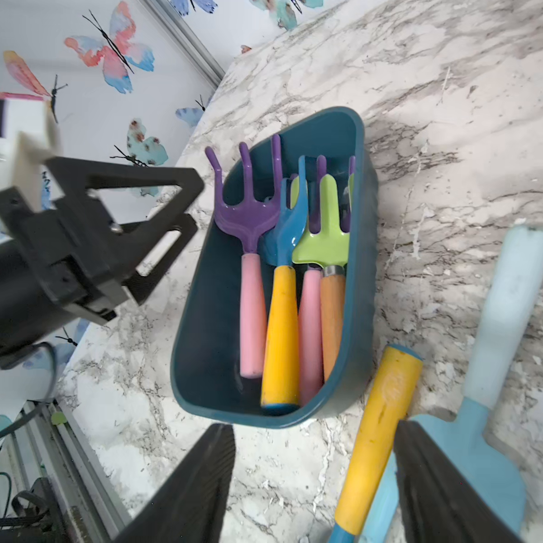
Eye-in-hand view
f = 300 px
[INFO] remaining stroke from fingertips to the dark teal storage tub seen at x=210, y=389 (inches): 4.8
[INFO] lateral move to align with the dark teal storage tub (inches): left 3.2
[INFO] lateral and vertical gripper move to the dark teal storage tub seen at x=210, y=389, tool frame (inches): left 3.2 and down 4.3
